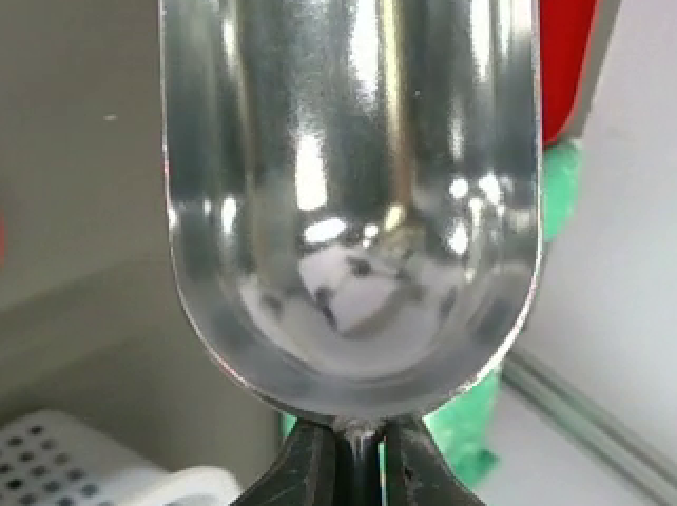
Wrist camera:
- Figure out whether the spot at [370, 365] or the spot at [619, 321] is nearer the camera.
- The spot at [370, 365].
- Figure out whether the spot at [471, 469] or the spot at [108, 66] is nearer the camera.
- The spot at [108, 66].
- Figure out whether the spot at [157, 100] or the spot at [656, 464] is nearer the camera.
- The spot at [157, 100].
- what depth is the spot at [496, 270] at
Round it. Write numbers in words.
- Twelve centimetres.
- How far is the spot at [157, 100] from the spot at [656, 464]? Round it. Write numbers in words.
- Fifty-four centimetres.
